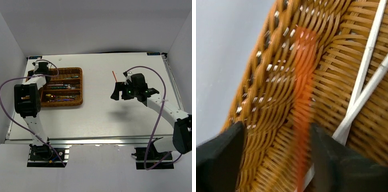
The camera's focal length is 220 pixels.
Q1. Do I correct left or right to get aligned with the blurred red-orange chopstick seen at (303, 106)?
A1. right

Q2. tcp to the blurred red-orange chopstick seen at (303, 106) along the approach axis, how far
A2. 3.9 cm

